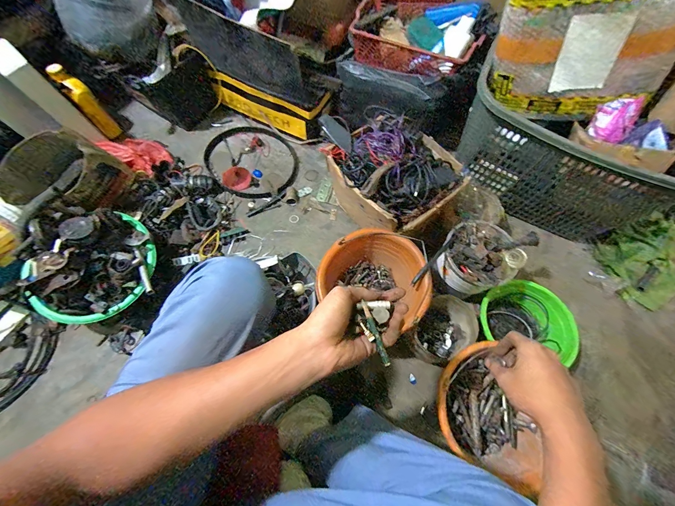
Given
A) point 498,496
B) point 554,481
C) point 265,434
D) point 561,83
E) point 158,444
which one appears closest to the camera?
point 158,444

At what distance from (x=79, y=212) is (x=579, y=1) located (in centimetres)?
108.8

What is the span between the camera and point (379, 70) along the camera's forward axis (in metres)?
0.83

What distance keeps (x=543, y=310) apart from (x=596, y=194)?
1.271ft

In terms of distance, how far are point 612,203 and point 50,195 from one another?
1380 millimetres

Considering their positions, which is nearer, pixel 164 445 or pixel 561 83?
pixel 164 445

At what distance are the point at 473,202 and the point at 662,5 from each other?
17.51 inches

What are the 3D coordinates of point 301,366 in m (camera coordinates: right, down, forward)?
(-0.037, 0.117, 0.295)

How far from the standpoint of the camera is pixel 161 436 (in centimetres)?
25.7

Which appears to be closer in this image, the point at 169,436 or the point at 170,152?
the point at 169,436

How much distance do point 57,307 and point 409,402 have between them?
82.6cm

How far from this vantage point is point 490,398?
2.013ft

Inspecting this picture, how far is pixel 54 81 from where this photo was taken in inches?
30.90

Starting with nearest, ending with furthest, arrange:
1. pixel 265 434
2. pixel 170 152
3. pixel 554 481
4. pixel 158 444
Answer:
pixel 158 444, pixel 554 481, pixel 265 434, pixel 170 152

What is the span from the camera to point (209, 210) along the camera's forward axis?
2.851ft

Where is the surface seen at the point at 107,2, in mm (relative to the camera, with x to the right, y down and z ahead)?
(-607, -662, 761)

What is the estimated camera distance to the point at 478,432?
23.04 inches

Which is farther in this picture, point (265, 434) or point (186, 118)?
point (186, 118)

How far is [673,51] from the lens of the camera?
1.824ft

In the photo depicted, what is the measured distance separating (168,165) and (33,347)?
569mm

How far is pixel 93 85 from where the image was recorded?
2.789 ft

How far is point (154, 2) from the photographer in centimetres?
84.1

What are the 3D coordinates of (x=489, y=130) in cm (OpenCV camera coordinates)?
(40.8, -32.9, 77.5)
